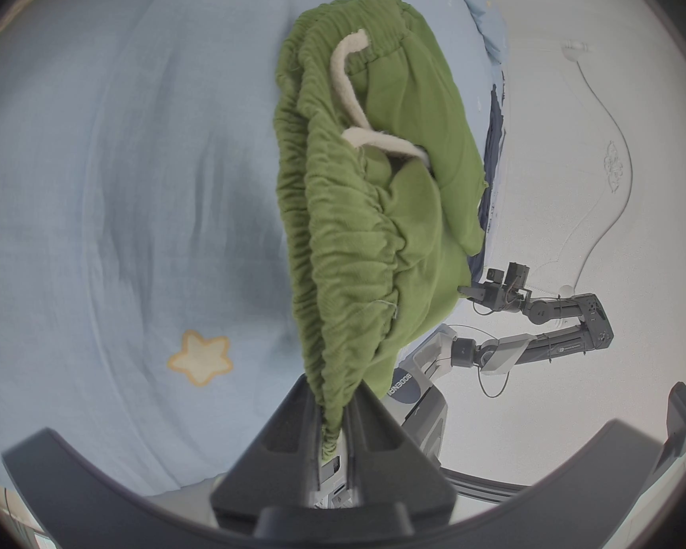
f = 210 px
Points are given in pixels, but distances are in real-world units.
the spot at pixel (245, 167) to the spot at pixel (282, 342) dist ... 108 millimetres
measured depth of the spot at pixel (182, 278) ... 76 millimetres
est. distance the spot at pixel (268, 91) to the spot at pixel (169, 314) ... 115 millimetres
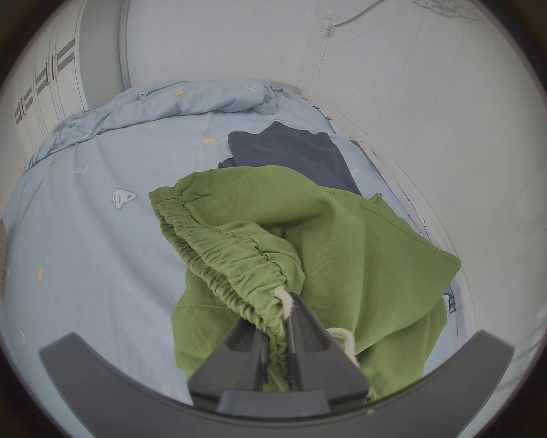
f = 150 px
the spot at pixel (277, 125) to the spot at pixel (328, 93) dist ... 424 millimetres
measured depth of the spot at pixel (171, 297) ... 112 millimetres
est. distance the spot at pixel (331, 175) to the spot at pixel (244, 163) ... 150 millimetres
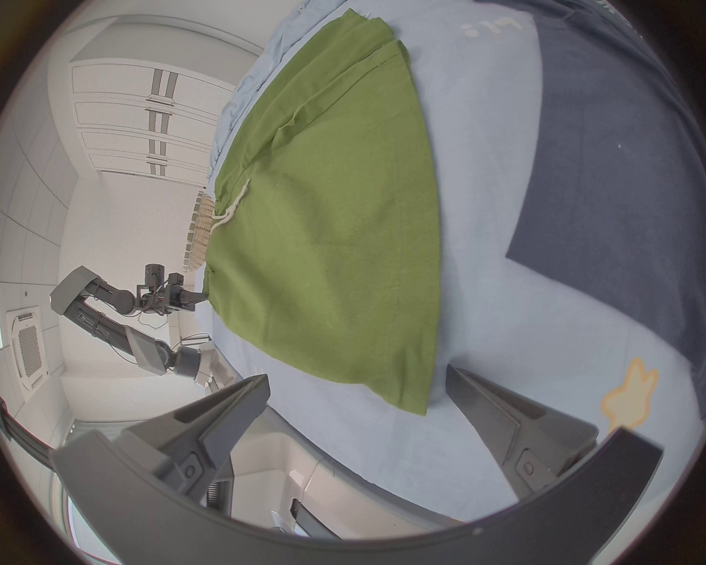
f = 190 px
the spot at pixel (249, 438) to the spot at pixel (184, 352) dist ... 374 millimetres
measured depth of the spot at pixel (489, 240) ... 73 millimetres
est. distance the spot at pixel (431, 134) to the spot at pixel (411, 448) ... 190 millimetres
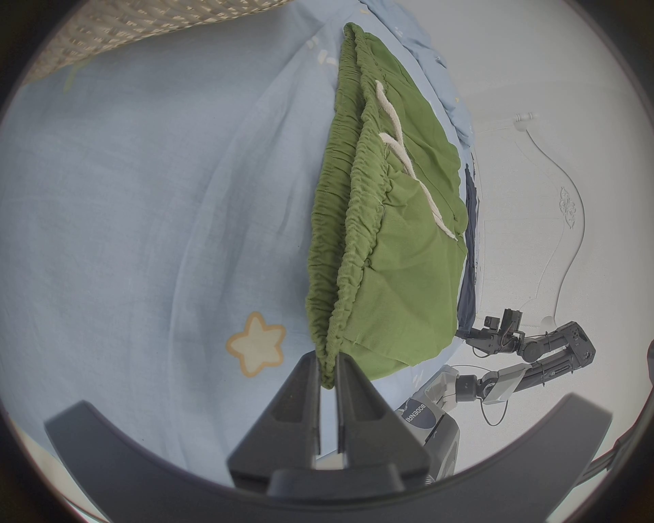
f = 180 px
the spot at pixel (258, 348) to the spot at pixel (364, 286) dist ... 72 millimetres
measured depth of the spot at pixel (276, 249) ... 96 millimetres
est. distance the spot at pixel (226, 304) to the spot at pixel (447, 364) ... 747 millimetres
